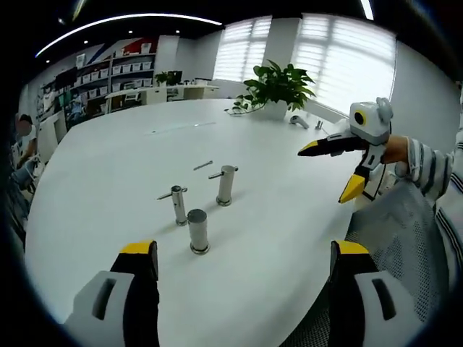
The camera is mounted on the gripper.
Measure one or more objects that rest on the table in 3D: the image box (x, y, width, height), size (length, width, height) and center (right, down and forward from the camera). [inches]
silver metal cylinder: [187, 209, 23, 45]; [0.9, 0.7, 2.6]; [-1.5, 2.7, 6.3] in

